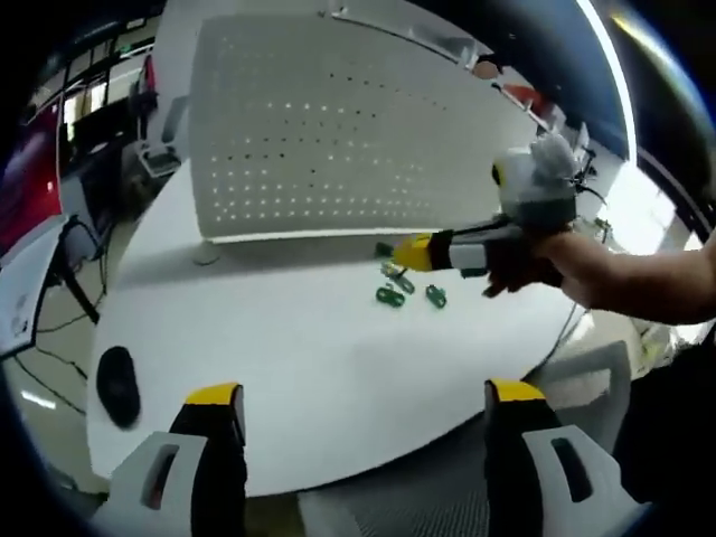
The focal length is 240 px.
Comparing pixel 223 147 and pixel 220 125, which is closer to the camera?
pixel 220 125

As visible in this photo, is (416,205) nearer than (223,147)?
No

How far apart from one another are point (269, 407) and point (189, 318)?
161mm

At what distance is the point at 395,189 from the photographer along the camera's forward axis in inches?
16.71

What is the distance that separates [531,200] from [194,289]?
40.9 centimetres

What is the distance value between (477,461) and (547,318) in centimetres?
38.8

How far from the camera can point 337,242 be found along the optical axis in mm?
438

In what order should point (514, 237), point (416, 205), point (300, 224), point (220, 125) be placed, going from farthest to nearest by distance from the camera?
point (416, 205), point (300, 224), point (220, 125), point (514, 237)

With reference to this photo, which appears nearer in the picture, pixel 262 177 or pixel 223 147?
pixel 223 147

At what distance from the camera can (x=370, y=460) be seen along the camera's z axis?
19.0 centimetres

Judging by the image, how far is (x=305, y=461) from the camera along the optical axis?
176mm

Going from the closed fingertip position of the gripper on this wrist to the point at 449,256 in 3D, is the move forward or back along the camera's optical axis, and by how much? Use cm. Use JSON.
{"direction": "forward", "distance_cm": 7.1}

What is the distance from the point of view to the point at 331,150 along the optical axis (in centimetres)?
32.9

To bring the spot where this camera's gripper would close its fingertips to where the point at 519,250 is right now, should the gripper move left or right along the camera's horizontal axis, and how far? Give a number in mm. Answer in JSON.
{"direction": "right", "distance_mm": 128}

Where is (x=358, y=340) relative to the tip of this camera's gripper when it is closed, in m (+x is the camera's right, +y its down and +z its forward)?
(-0.002, 0.036, 0.174)

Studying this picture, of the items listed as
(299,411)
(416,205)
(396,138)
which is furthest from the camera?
(416,205)

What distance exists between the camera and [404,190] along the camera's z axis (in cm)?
43.4

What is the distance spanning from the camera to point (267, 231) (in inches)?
15.42

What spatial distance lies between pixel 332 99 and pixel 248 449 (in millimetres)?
439

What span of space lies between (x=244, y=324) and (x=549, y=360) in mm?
525

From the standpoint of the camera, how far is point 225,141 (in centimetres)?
25.5

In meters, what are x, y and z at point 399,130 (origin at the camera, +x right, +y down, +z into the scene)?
(0.063, -0.236, 0.338)

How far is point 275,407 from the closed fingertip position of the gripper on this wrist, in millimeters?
154

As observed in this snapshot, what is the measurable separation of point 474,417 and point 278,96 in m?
0.496

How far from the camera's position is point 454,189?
1.557ft

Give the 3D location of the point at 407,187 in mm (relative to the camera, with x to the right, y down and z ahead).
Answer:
(88, -165, 430)

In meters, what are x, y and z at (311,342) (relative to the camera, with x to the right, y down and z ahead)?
(-0.062, 0.085, 0.280)
